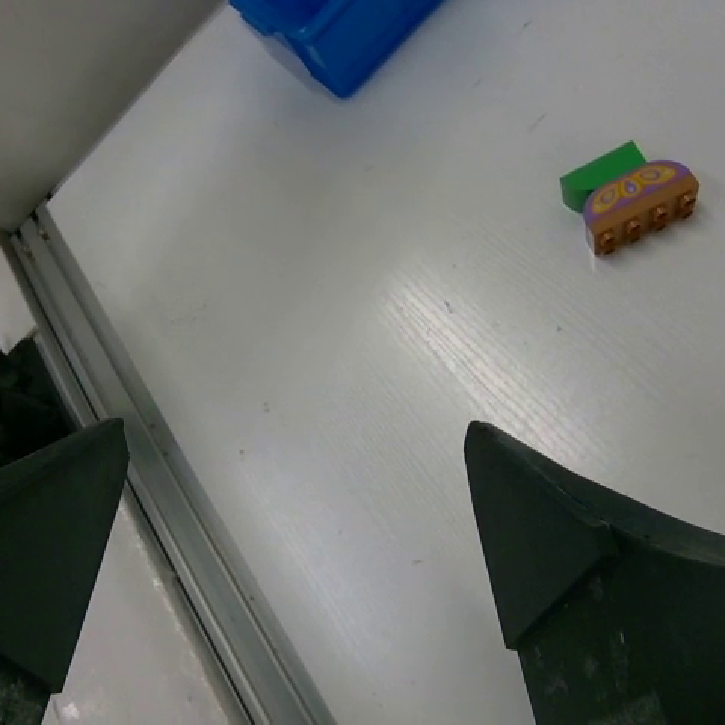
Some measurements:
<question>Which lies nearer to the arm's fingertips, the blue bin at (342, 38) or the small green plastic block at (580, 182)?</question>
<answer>The answer is the small green plastic block.</answer>
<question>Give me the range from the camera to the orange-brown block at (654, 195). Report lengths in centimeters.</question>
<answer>Looks like 35.3 cm.</answer>
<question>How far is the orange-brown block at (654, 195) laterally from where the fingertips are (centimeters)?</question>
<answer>20.7 cm to the right.</answer>
